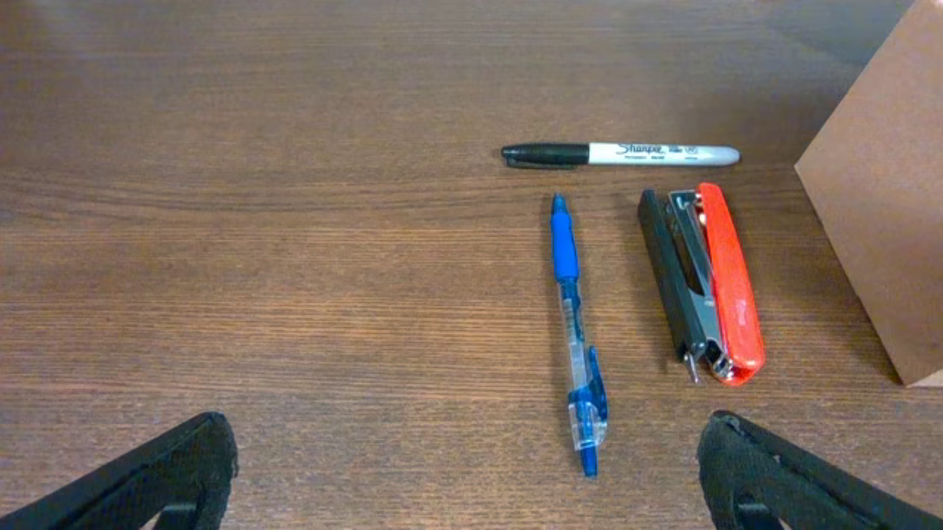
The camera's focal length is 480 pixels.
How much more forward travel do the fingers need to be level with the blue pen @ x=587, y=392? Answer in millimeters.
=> Around 86mm
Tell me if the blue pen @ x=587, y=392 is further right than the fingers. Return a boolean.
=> True
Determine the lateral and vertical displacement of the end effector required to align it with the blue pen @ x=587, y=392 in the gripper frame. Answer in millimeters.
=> Right 49mm; down 63mm
